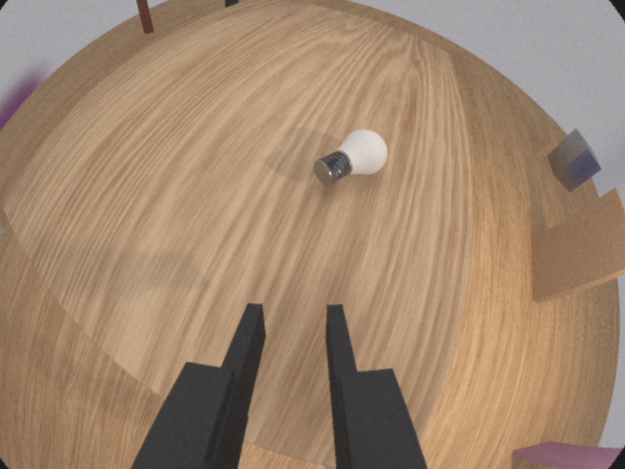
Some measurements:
Measured from the camera, point <202, 74> sits behind the bulb at <352, 157> by 3.3 inches.
Measured from the camera, point <480, 187> sits behind point <486, 346> by 13.9 inches.
Measured from the camera, point <541, 323> sits behind point <304, 247> by 26.5 inches.
The camera depth at point <450, 318> is 7.7 inches.
Point <516, 186> lies at roughly 49.2 inches from the camera.
